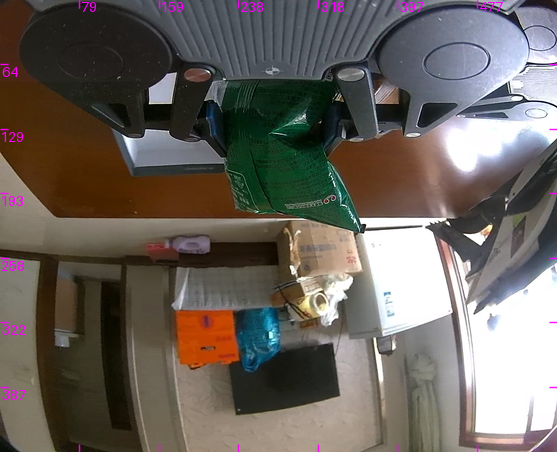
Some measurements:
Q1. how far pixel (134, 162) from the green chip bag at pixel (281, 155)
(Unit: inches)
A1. 10.3 in

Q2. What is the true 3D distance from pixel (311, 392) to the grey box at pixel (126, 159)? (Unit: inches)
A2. 91.3 in

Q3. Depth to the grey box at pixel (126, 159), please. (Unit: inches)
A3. 10.7 in

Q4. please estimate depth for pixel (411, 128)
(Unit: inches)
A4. 3.3 in

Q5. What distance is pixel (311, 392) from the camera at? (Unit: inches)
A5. 72.7 in

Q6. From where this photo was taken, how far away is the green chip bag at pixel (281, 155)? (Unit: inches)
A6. 4.7 in

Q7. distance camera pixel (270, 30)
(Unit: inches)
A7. 1.7 in

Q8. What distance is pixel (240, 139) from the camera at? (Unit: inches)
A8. 4.7 in

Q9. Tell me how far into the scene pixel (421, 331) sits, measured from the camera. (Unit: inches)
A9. 86.7 in

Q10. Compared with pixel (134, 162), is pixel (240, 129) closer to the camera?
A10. yes

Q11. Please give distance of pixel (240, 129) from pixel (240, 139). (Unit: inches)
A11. 0.2 in

